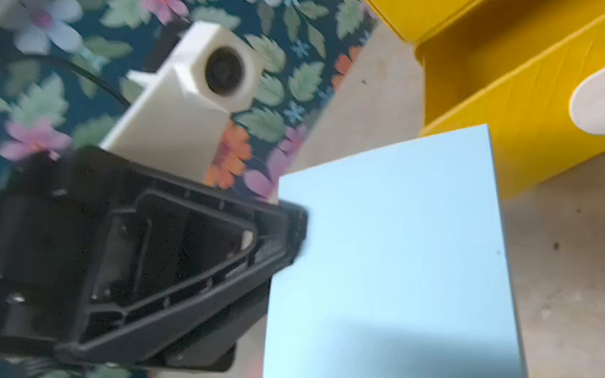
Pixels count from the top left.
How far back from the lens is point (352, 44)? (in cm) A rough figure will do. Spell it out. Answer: Eighty-eight centimetres.
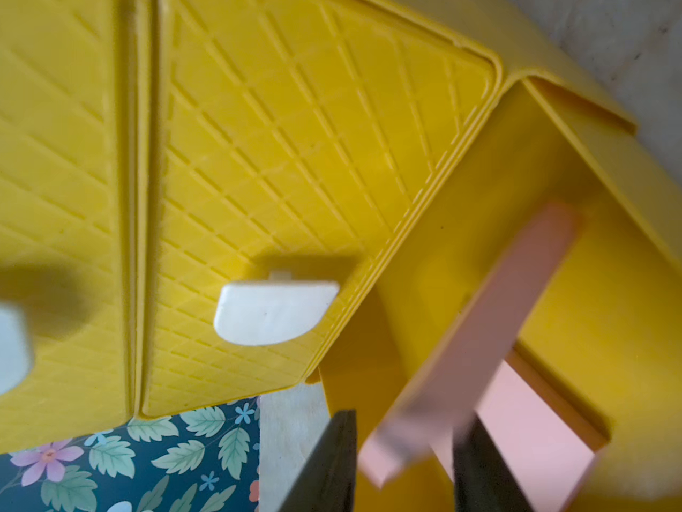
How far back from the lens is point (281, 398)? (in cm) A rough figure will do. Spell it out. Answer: Fifty-two centimetres.
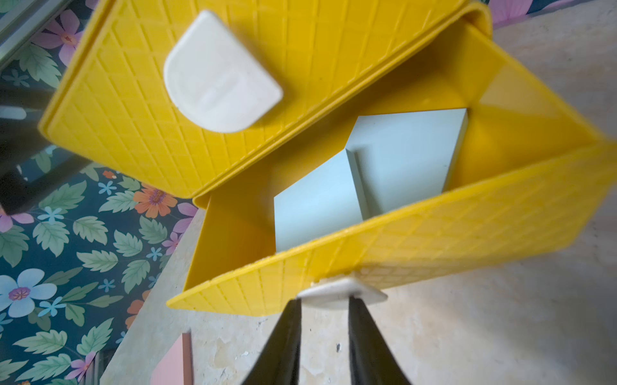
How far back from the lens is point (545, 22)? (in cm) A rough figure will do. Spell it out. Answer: Twenty-two centimetres.
